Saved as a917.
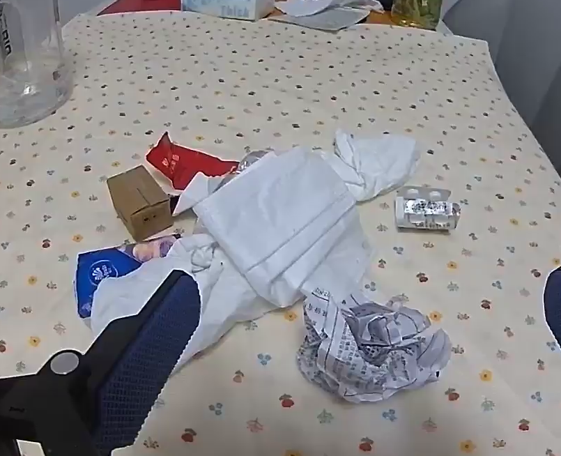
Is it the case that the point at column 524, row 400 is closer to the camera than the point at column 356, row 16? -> Yep.
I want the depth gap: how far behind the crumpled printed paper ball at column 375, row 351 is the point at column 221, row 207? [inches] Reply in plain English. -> The depth of the point at column 221, row 207 minus the depth of the crumpled printed paper ball at column 375, row 351 comes out to 2.0 in.
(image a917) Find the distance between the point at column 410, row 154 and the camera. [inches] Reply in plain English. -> In camera coordinates, the point at column 410, row 154 has a depth of 13.5 in.
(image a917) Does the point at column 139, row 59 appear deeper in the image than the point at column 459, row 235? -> Yep.
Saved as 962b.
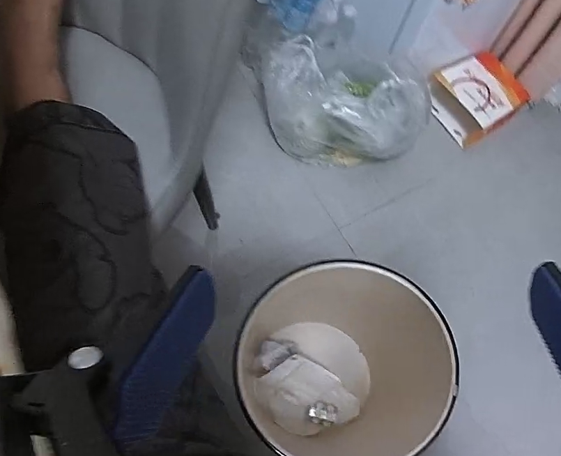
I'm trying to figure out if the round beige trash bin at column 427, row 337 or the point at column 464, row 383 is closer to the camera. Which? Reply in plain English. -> For the round beige trash bin at column 427, row 337 versus the point at column 464, row 383, closer to the camera is the round beige trash bin at column 427, row 337.
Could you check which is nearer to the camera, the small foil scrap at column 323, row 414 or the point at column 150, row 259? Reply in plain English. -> Between the small foil scrap at column 323, row 414 and the point at column 150, row 259, the one closer to the camera is the point at column 150, row 259.
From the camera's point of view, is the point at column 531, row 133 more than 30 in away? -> Yep.
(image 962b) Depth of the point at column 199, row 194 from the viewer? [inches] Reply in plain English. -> The point at column 199, row 194 lies at roughly 29.6 in from the camera.
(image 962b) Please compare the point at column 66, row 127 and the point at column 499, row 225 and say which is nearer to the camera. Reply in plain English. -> Of the point at column 66, row 127 and the point at column 499, row 225, nearest the camera position is the point at column 66, row 127.
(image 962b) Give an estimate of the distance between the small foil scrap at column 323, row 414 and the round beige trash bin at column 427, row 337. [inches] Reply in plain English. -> From the small foil scrap at column 323, row 414 to the round beige trash bin at column 427, row 337 it is 9.0 in.
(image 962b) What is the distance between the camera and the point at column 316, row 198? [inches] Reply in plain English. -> The camera is separated from the point at column 316, row 198 by 38.1 in.
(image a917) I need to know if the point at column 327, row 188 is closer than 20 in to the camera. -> Yep.
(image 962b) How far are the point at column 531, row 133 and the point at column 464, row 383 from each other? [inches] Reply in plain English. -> The point at column 531, row 133 and the point at column 464, row 383 are 31.5 in apart.
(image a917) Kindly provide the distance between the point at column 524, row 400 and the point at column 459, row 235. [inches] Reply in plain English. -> Between the point at column 524, row 400 and the point at column 459, row 235, the distance is 5.5 in.
